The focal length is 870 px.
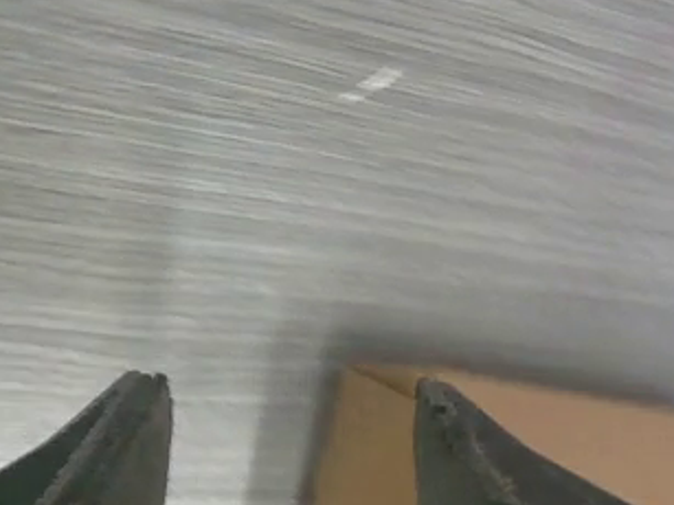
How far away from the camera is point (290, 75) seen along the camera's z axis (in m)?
0.285

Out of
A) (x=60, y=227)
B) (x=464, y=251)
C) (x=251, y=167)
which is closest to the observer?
(x=60, y=227)

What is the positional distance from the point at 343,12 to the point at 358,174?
2.13 inches

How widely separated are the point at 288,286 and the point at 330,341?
2.5 centimetres

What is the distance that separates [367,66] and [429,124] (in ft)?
0.101

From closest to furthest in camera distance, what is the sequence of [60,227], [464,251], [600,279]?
[60,227] < [464,251] < [600,279]

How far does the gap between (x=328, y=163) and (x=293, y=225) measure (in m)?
0.024

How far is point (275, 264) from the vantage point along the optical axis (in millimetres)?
288

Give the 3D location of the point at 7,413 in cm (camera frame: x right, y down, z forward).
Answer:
(-9.9, 4.9, 25.5)

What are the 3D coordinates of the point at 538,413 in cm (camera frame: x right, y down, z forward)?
(6.6, 5.3, 28.1)

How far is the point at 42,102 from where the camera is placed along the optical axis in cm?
25.2

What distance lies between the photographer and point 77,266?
26.0 cm

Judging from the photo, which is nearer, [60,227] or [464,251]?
[60,227]

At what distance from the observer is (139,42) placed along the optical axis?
0.263 metres

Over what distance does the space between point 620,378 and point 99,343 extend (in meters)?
0.213

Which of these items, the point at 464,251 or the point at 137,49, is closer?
the point at 137,49

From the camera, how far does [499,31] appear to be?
0.318 meters

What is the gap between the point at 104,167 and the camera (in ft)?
0.859

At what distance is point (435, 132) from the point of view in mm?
310

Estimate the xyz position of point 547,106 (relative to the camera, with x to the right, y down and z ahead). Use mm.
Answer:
(79, -55, 330)

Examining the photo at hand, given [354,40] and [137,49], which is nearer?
[137,49]

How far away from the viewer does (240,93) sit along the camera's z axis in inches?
10.95

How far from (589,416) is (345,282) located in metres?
0.095
